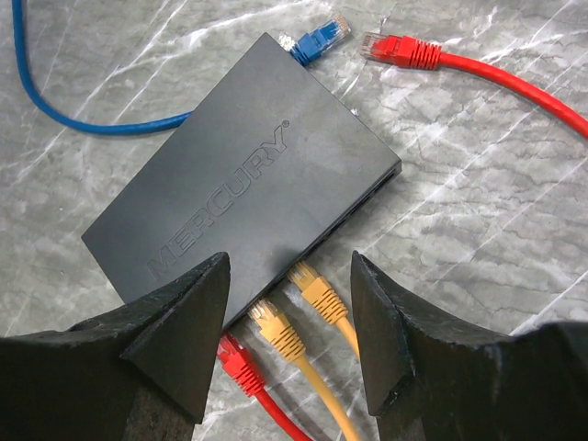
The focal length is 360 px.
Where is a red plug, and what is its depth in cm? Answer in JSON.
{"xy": [409, 52], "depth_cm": 19.3}
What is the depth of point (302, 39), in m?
0.209
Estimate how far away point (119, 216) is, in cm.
20.8
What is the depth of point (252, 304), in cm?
18.8
